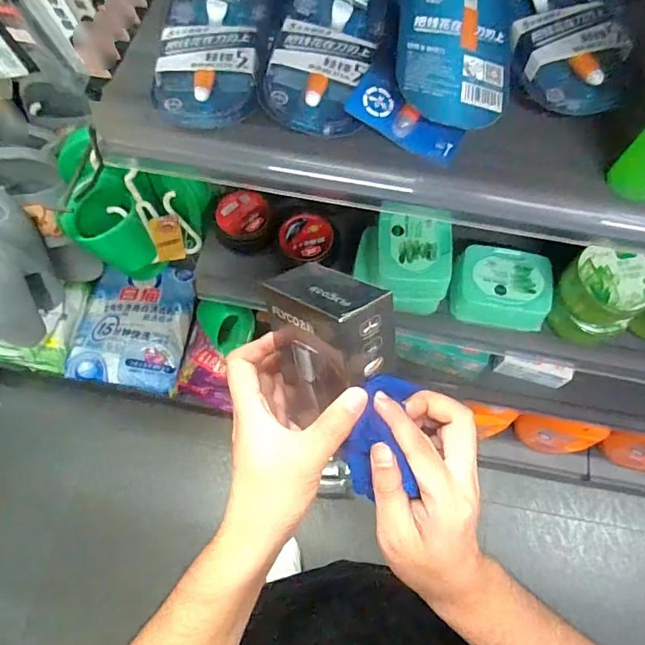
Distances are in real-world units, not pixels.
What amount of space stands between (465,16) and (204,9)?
0.781 ft

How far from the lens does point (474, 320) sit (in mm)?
618

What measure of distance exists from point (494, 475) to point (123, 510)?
3.626 feet

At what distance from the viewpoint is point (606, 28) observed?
36.9 cm

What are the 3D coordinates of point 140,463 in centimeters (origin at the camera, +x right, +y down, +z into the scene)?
(-55.2, 43.4, 140.0)

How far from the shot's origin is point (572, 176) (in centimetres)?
38.5

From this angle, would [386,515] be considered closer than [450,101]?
Yes

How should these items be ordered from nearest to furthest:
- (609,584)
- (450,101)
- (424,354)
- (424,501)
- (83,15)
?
(424,501) → (450,101) → (83,15) → (424,354) → (609,584)

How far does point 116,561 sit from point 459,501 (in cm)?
140.9

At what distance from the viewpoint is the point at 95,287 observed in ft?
4.338

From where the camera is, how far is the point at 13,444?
146.9 cm

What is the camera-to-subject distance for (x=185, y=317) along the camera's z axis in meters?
1.313

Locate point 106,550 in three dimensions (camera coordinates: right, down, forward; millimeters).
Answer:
(-638, 680, 1356)

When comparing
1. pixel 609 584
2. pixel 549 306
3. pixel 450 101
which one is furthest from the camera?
pixel 609 584

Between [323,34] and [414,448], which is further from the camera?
[323,34]

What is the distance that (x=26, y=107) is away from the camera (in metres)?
0.736

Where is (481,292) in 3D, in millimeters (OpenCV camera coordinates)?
(210, -38, 590)

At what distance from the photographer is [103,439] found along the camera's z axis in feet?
4.647

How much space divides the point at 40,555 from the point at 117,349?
695mm

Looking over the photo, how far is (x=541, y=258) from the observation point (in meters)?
0.603

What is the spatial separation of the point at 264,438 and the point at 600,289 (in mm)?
454

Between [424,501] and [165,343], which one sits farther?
[165,343]

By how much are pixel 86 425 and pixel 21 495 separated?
0.972ft
